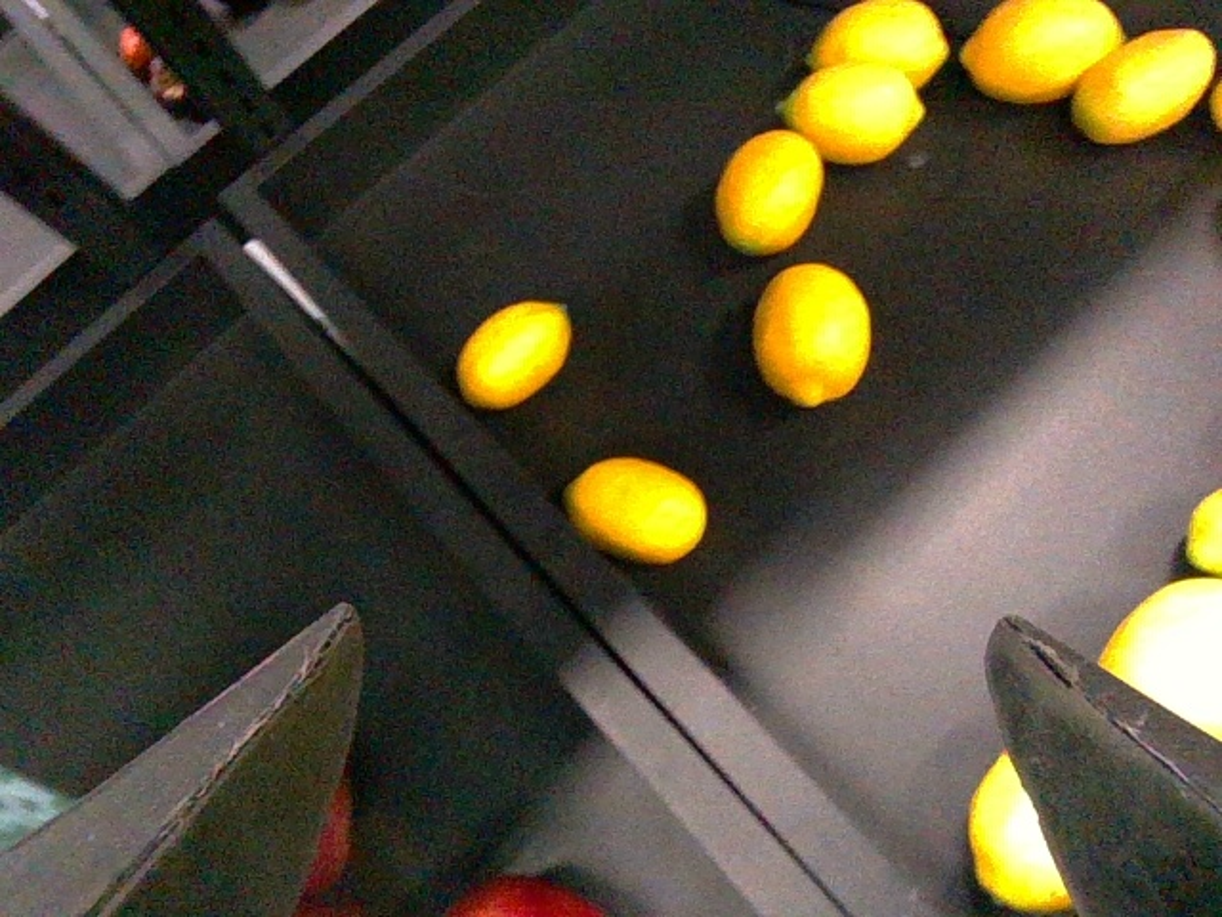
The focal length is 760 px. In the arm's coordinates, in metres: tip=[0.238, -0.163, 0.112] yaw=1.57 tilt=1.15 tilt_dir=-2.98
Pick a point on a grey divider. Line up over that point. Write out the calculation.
Grey divider: at (571, 631)
Spot straight below the gripper: (850, 867)
Gap right in the picture ≈ -0.115 m
Gap up in the picture ≈ 0.107 m
Picture right, in the arm's axes = (cos(yaw), sin(yaw)) = (cos(1.57), sin(1.57)) = (0.001, 1.000)
Picture up, in the arm's axes = (-sin(yaw), cos(yaw)) = (-1.000, 0.001)
Move = gap right × picture right + gap up × picture up = -0.115 × (0.001, 1.000) + 0.107 × (-1.000, 0.001) = (-0.107, -0.115) m
Target = tip + move = (0.238, -0.163) + (-0.107, -0.115) = (0.131, -0.278) m
Length of the move = √((-0.107)² + (-0.115)²) = 0.157 m
Lined up before the move (within 0.02 m)? 0.157 ≥ 0.02, so no
